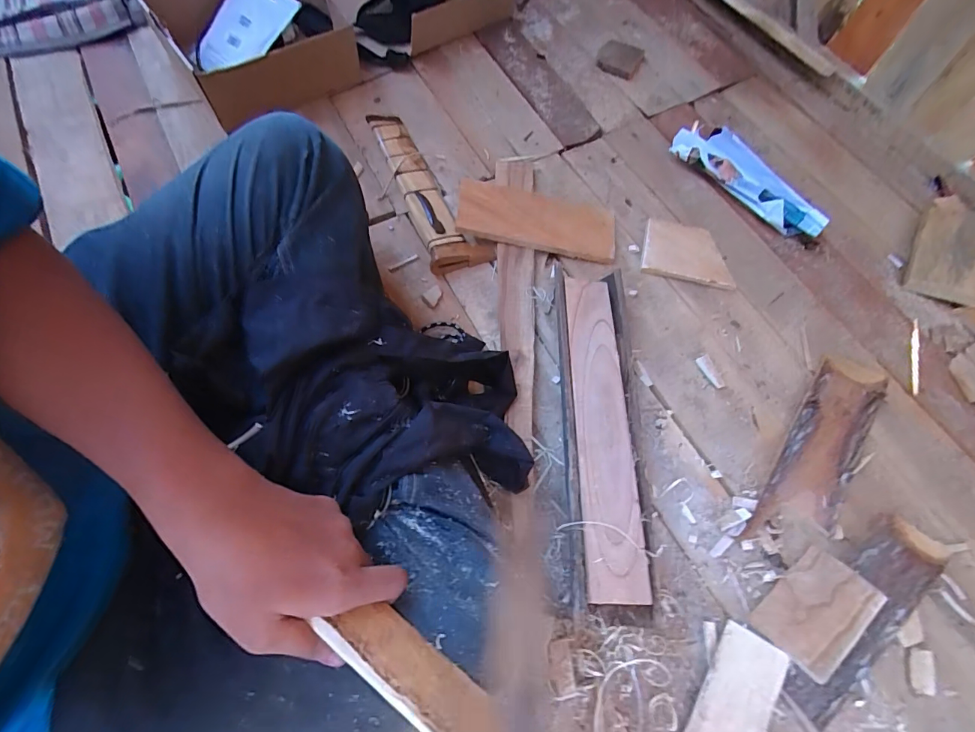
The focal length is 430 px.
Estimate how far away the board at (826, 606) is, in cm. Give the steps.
Edges: (853, 569), (785, 653)
Physical span ≈ 11.4 cm
Span in pixels = √((853 − 785)² + (653 − 569)²) = 108 px
Depth = focal length × physical span ÷ span in pixels = 430 × 11.4 ÷ 108 = 45.4 cm
